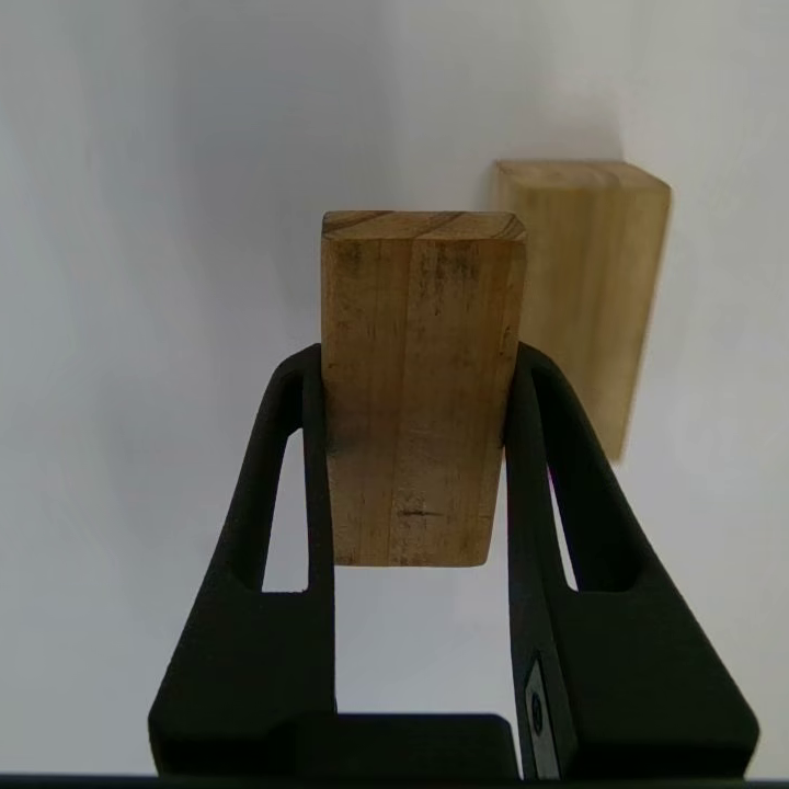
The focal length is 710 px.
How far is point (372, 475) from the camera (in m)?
0.126
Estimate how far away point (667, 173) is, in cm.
18.4
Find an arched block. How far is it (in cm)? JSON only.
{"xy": [589, 287], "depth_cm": 15.3}
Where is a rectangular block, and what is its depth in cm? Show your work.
Pixel: (420, 384)
Opposite edges: (323, 388), (508, 390)
Apparent span = sqrt((508 - 323)^2 + (390 - 388)^2) = 185 px
Physical span: about 3.1 cm
Depth = focal length * physical span / apparent span = 710 * 3.1 / 185 = 11.9 cm
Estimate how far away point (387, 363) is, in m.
0.116
